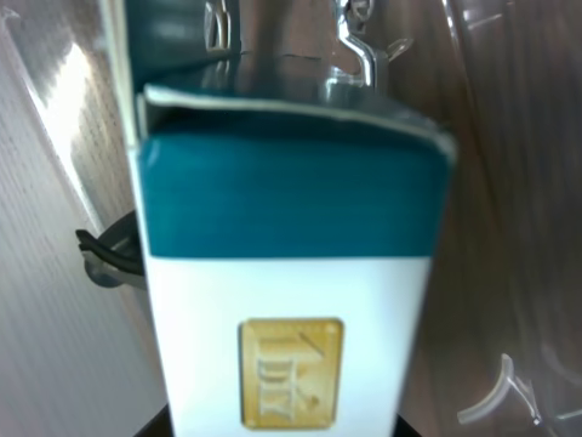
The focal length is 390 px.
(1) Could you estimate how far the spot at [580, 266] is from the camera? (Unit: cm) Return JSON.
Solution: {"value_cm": 17}
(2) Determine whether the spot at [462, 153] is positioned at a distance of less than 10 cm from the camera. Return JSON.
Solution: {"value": false}
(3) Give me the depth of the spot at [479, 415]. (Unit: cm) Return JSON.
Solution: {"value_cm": 19}
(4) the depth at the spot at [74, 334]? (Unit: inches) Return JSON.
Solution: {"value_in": 7}
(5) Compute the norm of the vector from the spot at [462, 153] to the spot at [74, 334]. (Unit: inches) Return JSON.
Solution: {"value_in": 8}
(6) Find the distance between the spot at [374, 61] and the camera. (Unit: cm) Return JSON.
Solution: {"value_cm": 15}
